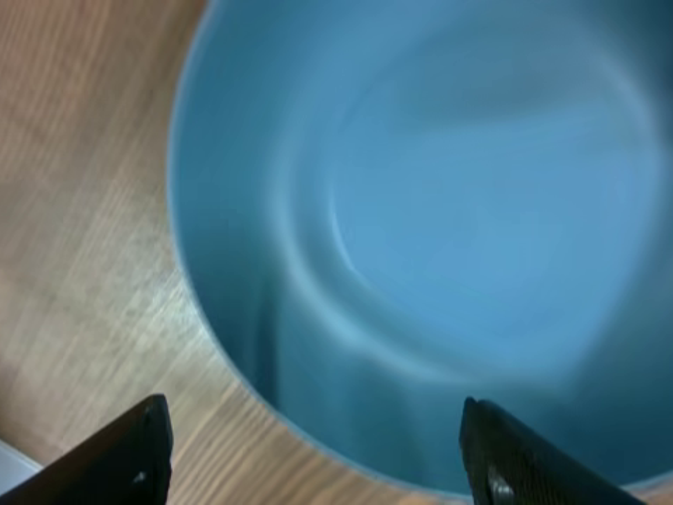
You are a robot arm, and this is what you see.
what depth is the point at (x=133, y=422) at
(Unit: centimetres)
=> The depth is 7.6cm.
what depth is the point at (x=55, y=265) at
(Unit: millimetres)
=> Looks like 214mm.
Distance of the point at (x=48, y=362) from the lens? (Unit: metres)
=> Depth: 0.236m.
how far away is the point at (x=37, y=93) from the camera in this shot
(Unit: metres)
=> Somewhere near 0.187m.
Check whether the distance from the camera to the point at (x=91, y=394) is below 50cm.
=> Yes
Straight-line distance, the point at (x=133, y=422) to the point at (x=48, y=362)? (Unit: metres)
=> Straight line: 0.201m.
